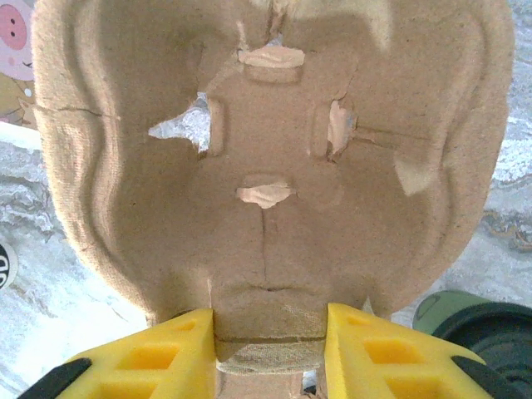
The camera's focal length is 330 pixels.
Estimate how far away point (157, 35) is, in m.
0.081
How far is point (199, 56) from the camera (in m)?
0.099
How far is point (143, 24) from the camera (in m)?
0.076
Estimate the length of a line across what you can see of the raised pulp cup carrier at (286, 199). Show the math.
True size: about 10.4 cm
Edge pixels: (54, 199), (485, 199)
Apparent size = 485 - 54 = 431 px
